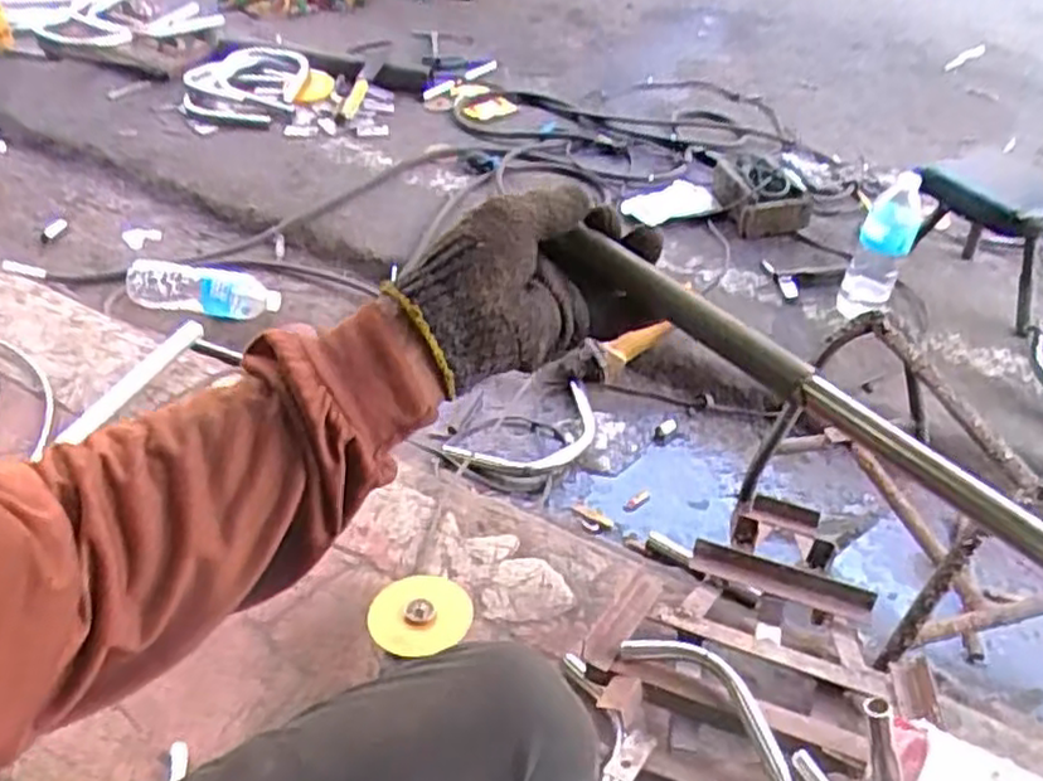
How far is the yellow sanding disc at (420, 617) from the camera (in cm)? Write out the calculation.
Endpoints: (366, 617), (474, 617)
True span ≈ 10.4 cm
Span in pixels = 474 − 366 = 108 px
Focal length ≈ 850 px
Distance from the camera = focal length × true span ÷ span in pixels = 850 × 10.4 ÷ 108 = 81.9 cm
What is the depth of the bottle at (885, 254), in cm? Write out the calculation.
Endpoints: (913, 171), (850, 319)
True span ≈ 26.6 cm
Span in pixels = √((913 − 850)² + (319 − 171)²) = 161 px
Distance from the camera = focal length × true span ÷ span in pixels = 850 × 26.6 ÷ 161 = 140.4 cm
